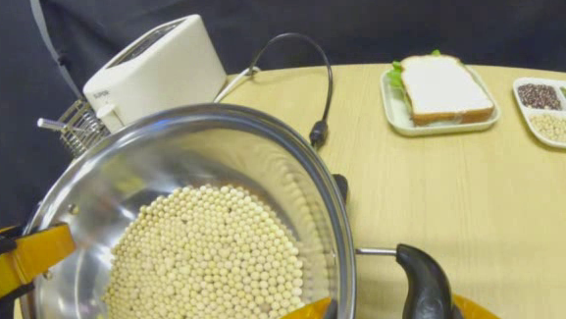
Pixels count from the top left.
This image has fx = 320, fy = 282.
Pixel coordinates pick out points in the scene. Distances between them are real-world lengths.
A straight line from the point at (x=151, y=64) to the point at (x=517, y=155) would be 47.2 centimetres long.
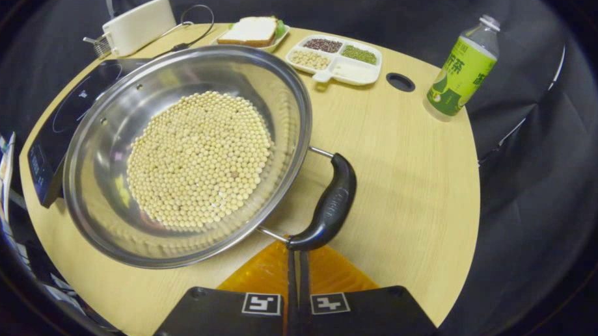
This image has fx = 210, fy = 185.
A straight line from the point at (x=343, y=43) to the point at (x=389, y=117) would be 21.2 centimetres long.
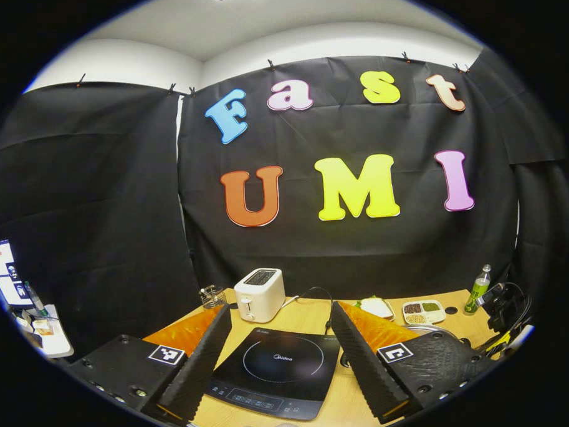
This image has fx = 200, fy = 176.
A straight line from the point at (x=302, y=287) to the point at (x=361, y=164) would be 64.9 centimetres long.
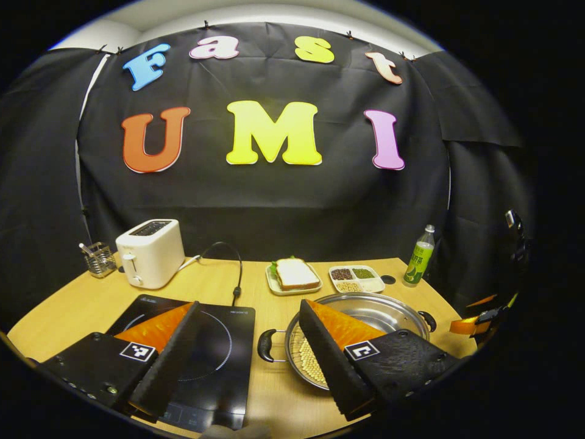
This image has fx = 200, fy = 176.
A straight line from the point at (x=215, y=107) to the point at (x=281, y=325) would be 79.8 centimetres long.
